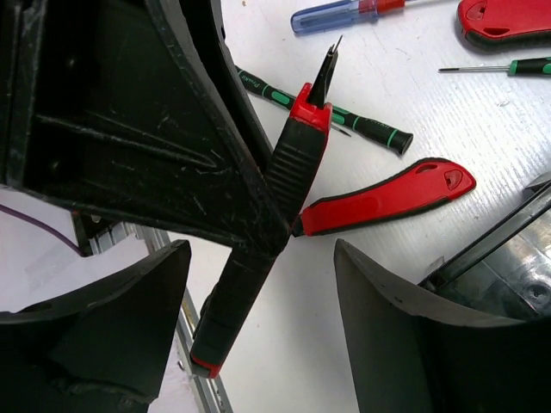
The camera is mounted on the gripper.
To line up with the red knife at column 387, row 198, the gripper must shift right.
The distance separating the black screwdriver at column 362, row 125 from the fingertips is 185 mm.
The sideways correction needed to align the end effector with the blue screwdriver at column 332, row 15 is 56 mm to the right.
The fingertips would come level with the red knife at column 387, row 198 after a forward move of 98 mm.
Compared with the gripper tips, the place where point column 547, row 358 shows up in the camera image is lower.
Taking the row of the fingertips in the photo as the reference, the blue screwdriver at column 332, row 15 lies above it.
